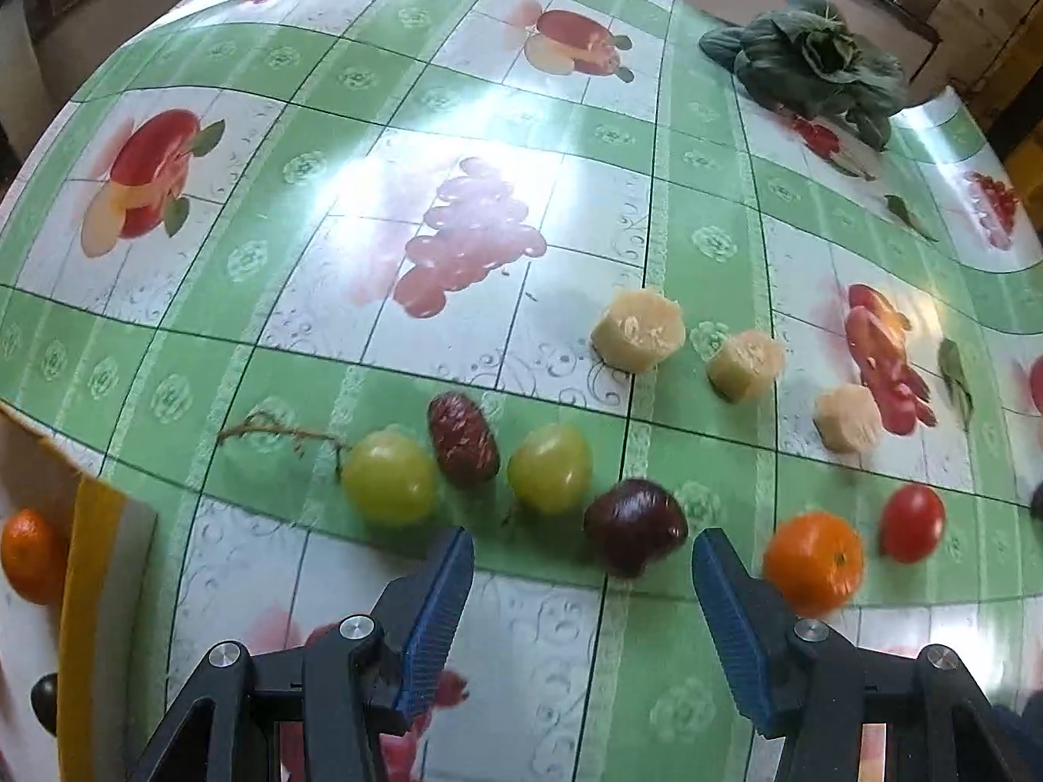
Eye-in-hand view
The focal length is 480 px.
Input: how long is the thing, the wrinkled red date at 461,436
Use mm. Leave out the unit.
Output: 30
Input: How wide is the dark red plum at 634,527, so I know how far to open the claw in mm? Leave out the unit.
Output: 28
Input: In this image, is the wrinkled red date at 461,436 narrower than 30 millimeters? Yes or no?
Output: yes
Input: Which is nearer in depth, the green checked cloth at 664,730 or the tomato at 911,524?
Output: green checked cloth
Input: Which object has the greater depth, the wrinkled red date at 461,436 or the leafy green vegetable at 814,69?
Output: leafy green vegetable
